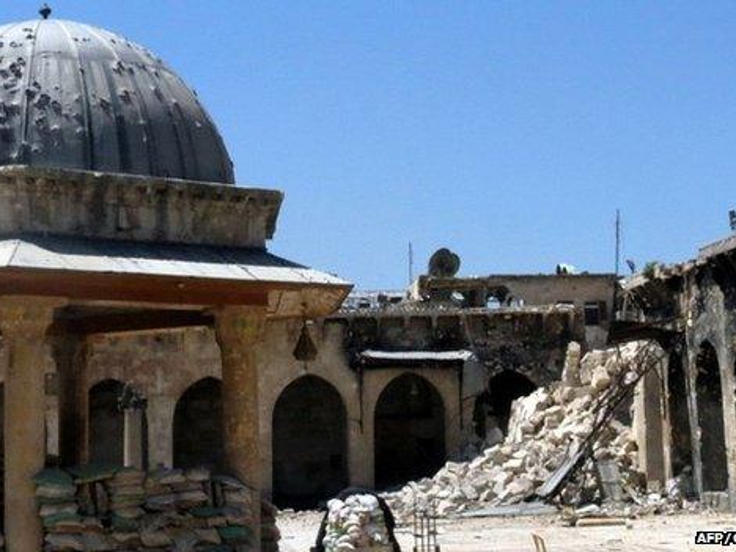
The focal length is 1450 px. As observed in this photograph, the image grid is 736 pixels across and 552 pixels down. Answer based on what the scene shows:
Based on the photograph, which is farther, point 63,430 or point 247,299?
point 63,430

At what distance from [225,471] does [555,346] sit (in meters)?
25.5

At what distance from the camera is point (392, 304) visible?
41136 millimetres

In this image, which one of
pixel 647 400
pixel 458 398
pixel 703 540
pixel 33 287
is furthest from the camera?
pixel 458 398

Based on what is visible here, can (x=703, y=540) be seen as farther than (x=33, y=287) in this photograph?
Yes

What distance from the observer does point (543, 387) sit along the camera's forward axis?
36.8 metres

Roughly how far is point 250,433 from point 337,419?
2643 centimetres

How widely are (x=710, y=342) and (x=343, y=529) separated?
16367 mm

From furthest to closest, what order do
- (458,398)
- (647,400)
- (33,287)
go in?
(458,398)
(647,400)
(33,287)

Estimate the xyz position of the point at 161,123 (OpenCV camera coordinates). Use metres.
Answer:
(-1.89, -1.39, 13.17)

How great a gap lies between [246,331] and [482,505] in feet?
62.1

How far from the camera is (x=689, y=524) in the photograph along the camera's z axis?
24457 millimetres

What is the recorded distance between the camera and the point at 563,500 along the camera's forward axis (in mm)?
30035

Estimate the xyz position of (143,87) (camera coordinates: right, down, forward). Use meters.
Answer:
(-2.08, -1.75, 13.37)

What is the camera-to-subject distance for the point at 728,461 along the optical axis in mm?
27475

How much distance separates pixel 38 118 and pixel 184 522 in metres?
3.77

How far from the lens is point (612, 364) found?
33.9 m

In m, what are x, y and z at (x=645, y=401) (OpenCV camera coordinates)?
(6.01, 2.72, 31.36)

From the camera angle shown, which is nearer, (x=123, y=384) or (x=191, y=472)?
(x=191, y=472)

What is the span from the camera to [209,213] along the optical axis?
43.1 feet

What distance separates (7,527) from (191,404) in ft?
89.4

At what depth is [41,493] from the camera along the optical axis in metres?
11.8

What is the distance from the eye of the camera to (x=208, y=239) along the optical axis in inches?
519
